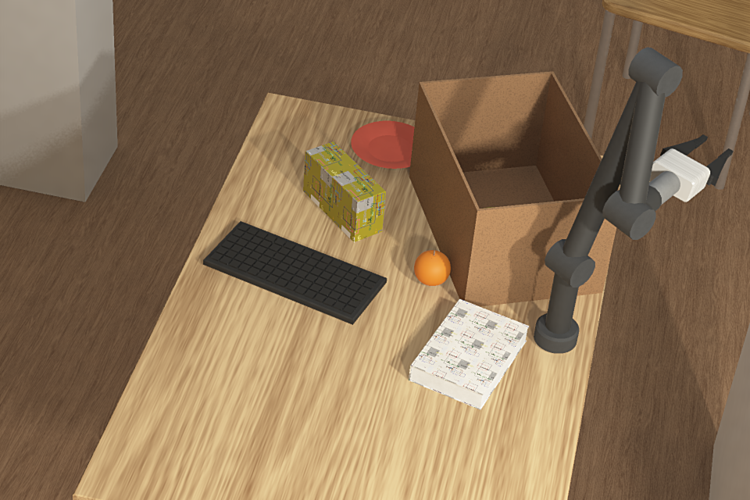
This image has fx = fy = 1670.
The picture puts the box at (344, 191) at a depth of 3.01 m.
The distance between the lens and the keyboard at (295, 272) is 2.95 m.
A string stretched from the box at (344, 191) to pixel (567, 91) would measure 1.90 m.
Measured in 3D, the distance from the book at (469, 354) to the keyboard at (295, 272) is 0.36 m.
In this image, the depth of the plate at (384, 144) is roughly 3.28 m.
